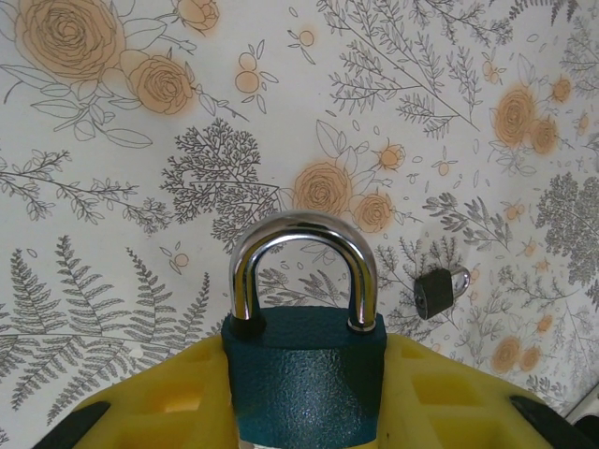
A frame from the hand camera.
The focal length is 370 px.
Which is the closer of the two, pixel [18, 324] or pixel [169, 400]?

pixel [169, 400]

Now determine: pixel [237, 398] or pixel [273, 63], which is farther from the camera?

pixel [273, 63]

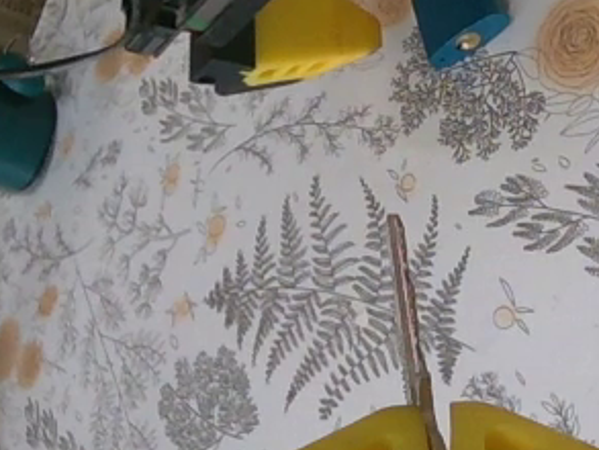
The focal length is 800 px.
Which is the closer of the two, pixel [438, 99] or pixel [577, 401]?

pixel [577, 401]

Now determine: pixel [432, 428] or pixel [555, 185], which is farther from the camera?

pixel [555, 185]

